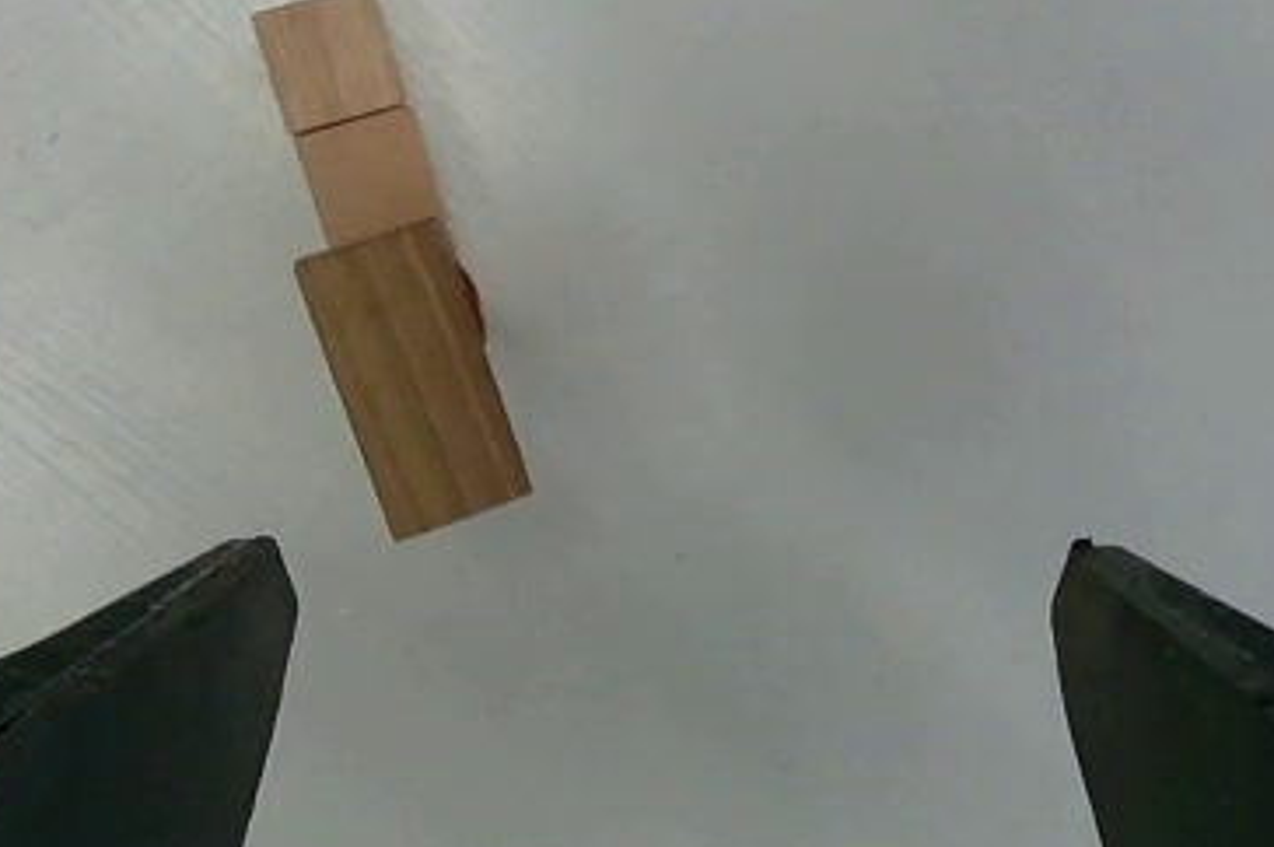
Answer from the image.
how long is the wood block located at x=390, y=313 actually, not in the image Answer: approximately 0.058 m
